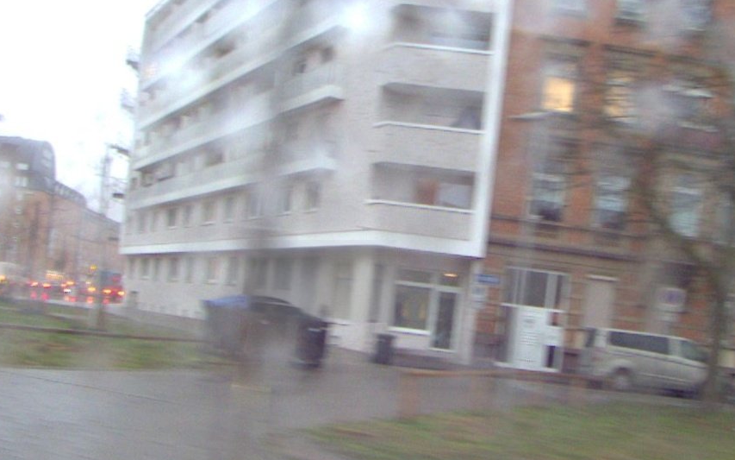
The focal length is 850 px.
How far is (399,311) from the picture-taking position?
3234 cm

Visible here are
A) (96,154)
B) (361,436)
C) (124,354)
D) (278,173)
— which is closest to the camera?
(361,436)

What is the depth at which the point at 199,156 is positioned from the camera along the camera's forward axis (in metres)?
51.5

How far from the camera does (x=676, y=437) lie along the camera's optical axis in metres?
13.5

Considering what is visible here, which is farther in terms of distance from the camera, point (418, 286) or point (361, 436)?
point (418, 286)

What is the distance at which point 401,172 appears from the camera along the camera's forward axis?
107ft

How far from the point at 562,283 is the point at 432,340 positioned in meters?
5.26

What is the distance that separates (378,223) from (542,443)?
2081cm

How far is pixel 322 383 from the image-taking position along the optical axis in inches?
688

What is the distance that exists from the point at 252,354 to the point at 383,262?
12.9 meters

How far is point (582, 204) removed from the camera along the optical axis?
103 ft

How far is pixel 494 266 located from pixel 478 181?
296cm

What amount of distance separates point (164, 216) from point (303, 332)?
3858 centimetres

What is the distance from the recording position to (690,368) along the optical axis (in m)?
26.9

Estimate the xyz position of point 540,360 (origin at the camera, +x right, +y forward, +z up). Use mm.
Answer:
(6439, 30894, -4624)

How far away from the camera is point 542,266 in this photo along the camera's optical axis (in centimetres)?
3097

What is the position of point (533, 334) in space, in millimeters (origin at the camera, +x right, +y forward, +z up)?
(6165, 30943, -3700)

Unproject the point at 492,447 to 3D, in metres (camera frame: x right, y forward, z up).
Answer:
(1.50, 9.90, -2.50)

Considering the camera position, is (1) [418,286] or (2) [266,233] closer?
(1) [418,286]

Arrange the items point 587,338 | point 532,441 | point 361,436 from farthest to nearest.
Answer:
point 587,338, point 532,441, point 361,436

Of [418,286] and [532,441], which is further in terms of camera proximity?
[418,286]

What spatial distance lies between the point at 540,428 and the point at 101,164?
567 inches

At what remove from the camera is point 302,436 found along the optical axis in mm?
9239
